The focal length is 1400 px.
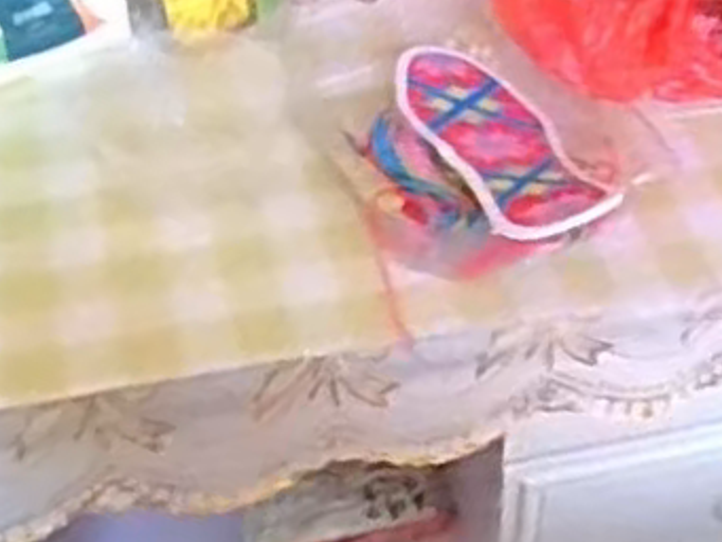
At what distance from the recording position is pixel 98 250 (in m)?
0.782

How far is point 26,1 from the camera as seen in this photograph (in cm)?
86.7

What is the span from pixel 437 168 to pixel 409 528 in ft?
1.194

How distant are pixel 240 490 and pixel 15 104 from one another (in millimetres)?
273

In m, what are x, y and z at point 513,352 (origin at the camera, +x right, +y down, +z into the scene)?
(0.083, 0.044, 0.759)

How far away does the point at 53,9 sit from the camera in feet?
2.869

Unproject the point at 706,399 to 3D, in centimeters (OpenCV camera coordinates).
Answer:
(20.9, 7.8, 83.9)

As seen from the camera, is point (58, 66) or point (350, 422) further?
point (58, 66)

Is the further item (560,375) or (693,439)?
(693,439)

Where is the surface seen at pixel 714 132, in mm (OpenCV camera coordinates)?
(216, -85, 845)

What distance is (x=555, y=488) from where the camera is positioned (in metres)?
0.919

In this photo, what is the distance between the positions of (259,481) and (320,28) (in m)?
0.291

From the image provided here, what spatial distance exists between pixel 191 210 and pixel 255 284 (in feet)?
0.215

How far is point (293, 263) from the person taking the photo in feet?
2.522

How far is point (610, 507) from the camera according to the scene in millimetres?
942

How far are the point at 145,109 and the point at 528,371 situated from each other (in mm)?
277

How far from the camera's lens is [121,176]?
32.00 inches

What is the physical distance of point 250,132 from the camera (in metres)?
0.828

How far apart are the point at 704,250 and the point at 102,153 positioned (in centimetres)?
35.0

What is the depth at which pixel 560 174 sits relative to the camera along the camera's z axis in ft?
2.465

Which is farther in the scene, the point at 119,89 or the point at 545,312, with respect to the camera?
the point at 119,89
